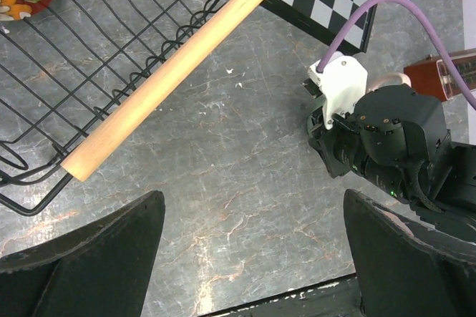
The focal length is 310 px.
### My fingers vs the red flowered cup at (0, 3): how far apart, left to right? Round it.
Close to 24 centimetres left.

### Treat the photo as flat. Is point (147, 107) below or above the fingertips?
Point (147, 107) appears above the fingertips in the photo.

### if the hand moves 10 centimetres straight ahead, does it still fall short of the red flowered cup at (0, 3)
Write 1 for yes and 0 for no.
1

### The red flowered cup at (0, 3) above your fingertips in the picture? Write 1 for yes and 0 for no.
1.

